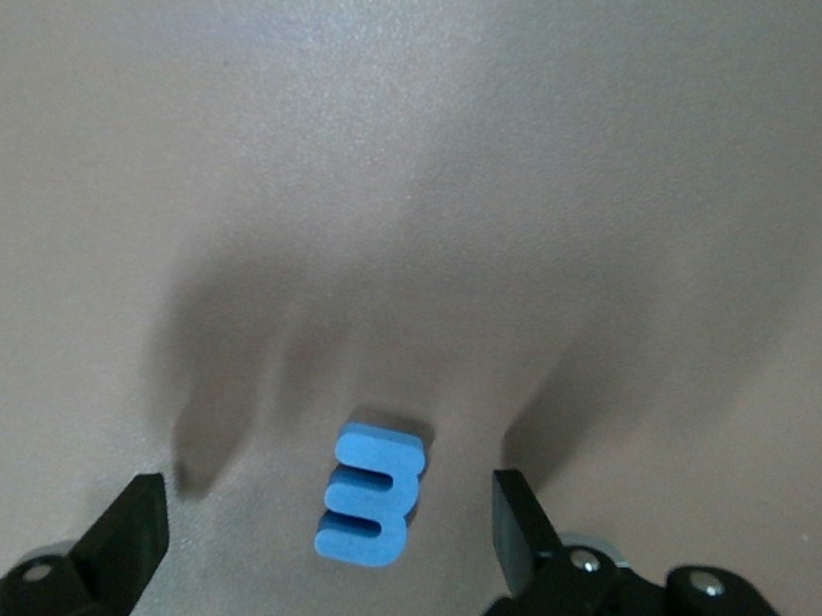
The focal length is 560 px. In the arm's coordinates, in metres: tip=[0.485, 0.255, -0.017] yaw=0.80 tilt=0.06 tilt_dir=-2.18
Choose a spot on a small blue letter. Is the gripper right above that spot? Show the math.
Small blue letter: at (369, 498)
Where the gripper would land: (331, 479)
Offset right in the image ≈ 0.012 m
Offset up in the image ≈ 0.005 m (measured in the arm's xy plane; from this camera angle, the point appears below the landing spot)
Image right, in the arm's axes = (cos(yaw), sin(yaw)) = (cos(0.80), sin(0.80)) = (0.697, 0.717)
Image up, in the arm's axes = (-sin(yaw), cos(yaw)) = (-0.717, 0.697)
Move = offset right × image right + offset up × image up = 0.012 × (0.697, 0.717) + 0.005 × (-0.717, 0.697) = (0.005, 0.012) m
Target = tip + move = (0.485, 0.255) + (0.005, 0.012) = (0.490, 0.267) m
Distance to move = √(0.005² + 0.012²) = 0.013 m
Lined up (within 0.02 m)? 0.013 < 0.02, so yes
